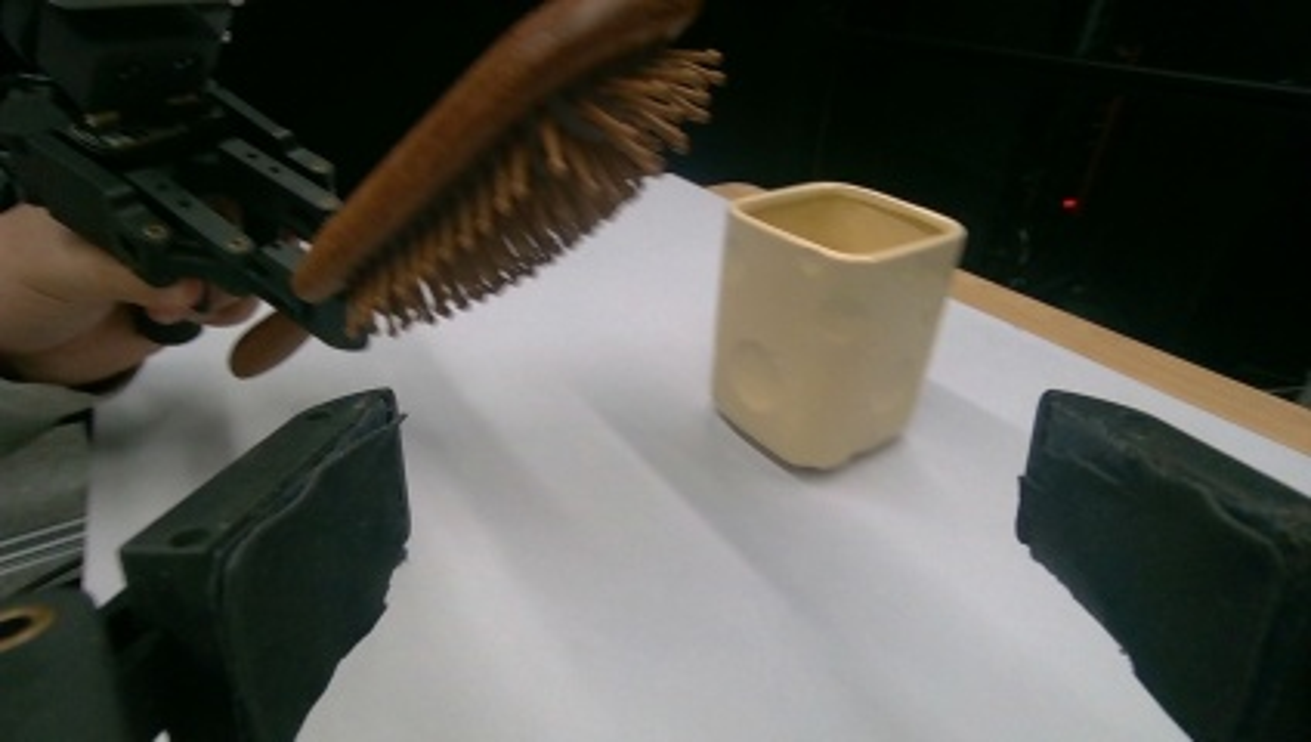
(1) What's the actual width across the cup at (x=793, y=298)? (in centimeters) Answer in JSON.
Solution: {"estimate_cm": 10}
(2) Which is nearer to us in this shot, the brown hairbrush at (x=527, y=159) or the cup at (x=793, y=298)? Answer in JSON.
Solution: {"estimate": "brown hairbrush"}
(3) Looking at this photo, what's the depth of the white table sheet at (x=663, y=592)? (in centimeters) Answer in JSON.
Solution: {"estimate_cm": 25}
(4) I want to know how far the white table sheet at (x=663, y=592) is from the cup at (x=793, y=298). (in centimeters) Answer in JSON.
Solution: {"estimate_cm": 13}
